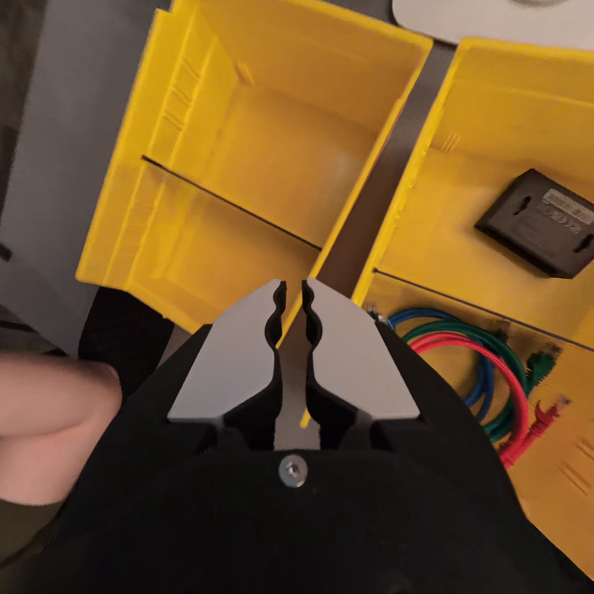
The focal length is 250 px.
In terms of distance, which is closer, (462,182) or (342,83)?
(342,83)

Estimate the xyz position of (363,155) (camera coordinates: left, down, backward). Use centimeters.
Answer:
(-7.0, -15.0, -26.4)

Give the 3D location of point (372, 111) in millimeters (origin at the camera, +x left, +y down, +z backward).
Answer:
(-70, -173, -233)

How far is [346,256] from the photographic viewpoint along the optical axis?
0.279 m

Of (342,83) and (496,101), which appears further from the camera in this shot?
(342,83)

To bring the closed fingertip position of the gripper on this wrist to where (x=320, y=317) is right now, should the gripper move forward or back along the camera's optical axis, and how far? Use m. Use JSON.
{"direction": "back", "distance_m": 0.045}

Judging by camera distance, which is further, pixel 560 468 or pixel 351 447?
pixel 560 468

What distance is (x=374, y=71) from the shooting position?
192mm

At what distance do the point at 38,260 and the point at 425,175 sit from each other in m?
0.571

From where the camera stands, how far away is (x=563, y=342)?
0.749ft

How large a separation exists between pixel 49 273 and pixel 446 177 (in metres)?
0.570

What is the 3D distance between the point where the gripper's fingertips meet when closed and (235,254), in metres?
0.190

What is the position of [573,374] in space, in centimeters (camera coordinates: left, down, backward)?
(-23.2, 6.6, -21.0)

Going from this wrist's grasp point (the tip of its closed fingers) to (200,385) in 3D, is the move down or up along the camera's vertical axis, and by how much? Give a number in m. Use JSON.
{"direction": "down", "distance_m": 0.032}

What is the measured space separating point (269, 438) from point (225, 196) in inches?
12.08

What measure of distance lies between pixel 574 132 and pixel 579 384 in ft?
0.633

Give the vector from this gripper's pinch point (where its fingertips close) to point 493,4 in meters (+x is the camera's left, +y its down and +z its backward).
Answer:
(-0.176, -0.253, -0.077)

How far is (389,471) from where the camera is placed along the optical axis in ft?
0.164

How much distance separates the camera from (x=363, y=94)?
220 millimetres

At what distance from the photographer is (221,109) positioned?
0.287m

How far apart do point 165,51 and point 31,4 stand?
2127 mm

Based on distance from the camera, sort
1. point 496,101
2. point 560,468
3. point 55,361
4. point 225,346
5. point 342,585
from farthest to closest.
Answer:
point 55,361 > point 560,468 > point 496,101 > point 225,346 > point 342,585

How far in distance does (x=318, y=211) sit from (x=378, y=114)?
0.336ft

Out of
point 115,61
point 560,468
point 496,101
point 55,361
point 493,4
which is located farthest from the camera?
point 115,61

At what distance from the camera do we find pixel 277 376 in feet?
0.246

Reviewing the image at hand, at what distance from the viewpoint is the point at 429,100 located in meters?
0.245

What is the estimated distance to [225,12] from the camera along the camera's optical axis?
0.212m
